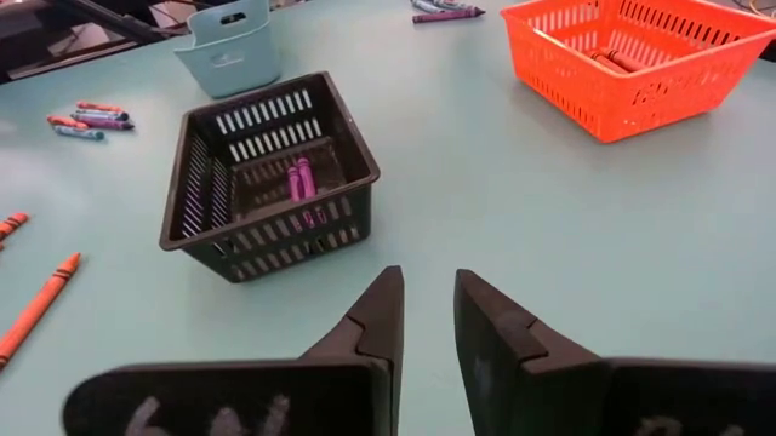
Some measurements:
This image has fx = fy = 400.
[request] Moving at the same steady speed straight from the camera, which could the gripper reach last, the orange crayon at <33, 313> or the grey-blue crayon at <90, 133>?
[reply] The grey-blue crayon.
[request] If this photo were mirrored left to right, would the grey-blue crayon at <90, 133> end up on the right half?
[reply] Yes.
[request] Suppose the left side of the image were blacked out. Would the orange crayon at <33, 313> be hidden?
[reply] Yes.
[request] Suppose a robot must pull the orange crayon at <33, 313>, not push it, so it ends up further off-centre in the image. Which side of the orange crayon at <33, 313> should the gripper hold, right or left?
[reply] Left.
